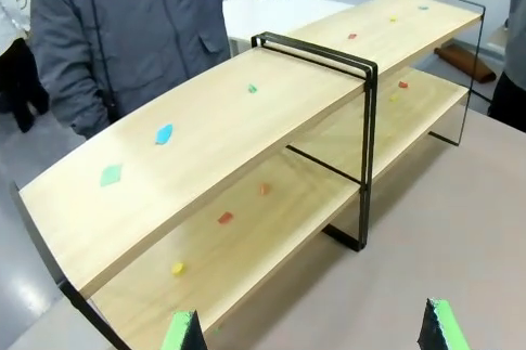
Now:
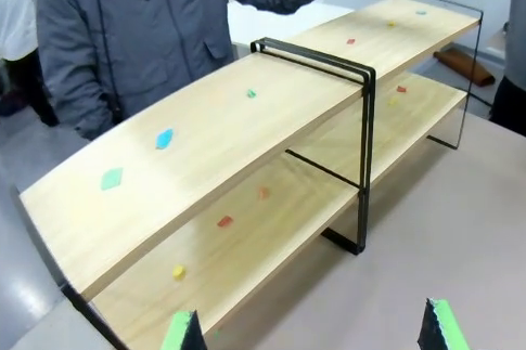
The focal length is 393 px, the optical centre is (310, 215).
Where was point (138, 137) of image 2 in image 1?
[137, 132]
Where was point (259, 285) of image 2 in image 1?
[260, 282]
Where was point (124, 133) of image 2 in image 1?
[122, 129]
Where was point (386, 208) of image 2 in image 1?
[388, 205]
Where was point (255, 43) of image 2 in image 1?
[255, 38]
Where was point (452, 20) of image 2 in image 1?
[455, 15]
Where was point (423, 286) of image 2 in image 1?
[424, 284]
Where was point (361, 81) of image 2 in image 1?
[363, 76]
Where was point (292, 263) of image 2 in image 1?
[292, 260]
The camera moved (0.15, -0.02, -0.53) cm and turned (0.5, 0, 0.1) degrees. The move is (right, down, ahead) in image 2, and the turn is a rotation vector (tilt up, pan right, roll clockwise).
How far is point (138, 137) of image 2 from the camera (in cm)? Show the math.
Same point in image 1: (137, 132)
Lens distortion: too large to triangulate
Depth by eye ≈ 41.9 cm
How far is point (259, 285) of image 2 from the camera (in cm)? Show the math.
Same point in image 1: (260, 282)
Lens distortion: small
Corrected for the turn = (260, 282) rotated by (-0.5, 0, -0.1) degrees = (260, 286)
Shift in x = 260 - 259 = 1 px, too small to triangulate
Depth by eye ≈ 49.4 cm
